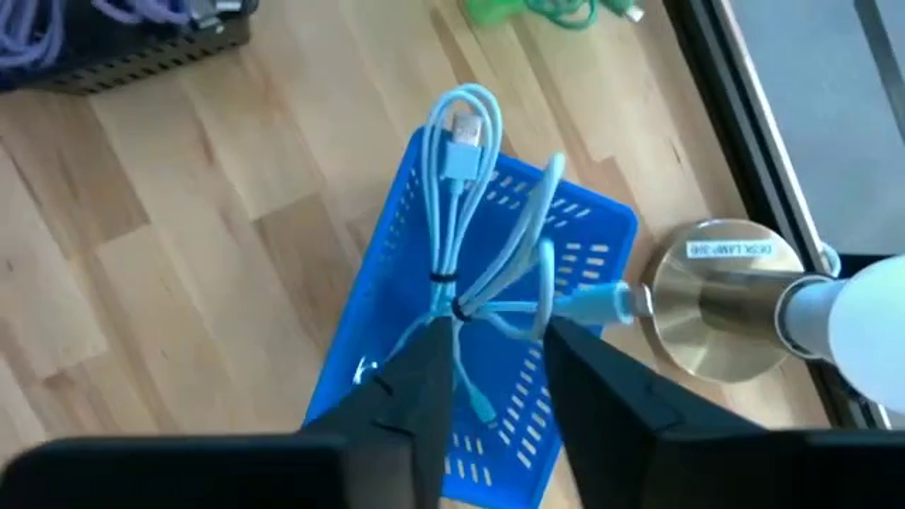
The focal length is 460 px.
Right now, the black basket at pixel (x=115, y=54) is 19 centimetres from the gripper tips.
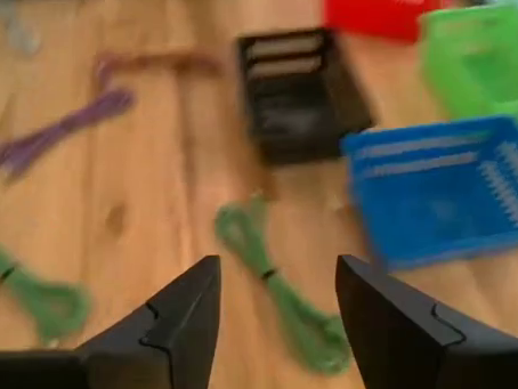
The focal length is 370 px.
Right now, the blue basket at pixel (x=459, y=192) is 30 centimetres from the gripper tips.
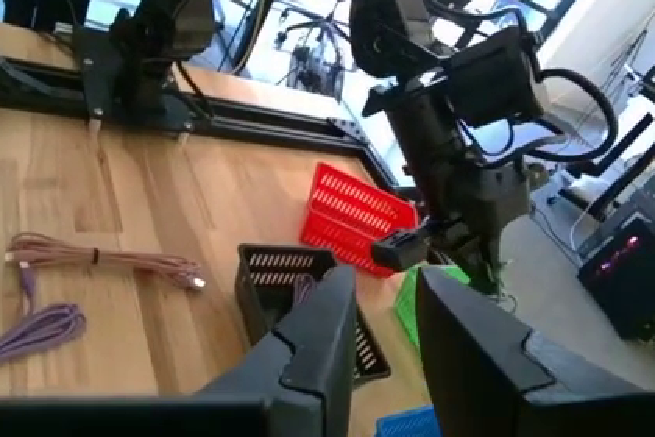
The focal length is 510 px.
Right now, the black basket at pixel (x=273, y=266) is 43 centimetres from the gripper tips.
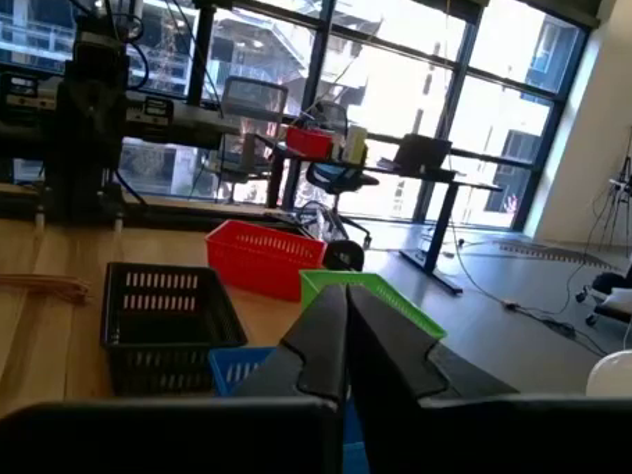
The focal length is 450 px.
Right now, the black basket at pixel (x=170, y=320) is 42 centimetres from the gripper tips.
